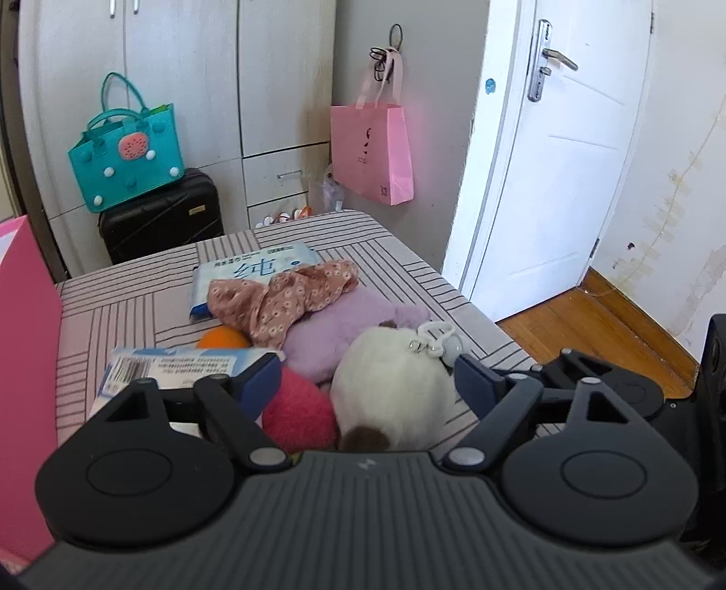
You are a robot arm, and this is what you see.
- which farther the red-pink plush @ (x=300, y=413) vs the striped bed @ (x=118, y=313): striped bed
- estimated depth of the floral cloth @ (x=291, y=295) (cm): 22.7
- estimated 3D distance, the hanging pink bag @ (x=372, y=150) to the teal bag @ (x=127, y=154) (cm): 64.4
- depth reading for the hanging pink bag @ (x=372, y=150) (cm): 87.2
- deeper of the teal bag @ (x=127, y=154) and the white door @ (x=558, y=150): white door
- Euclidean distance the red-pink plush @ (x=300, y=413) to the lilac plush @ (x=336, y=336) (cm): 6.4
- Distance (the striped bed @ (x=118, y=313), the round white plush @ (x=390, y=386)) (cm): 27.0
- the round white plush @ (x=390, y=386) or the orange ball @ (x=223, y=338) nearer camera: round white plush
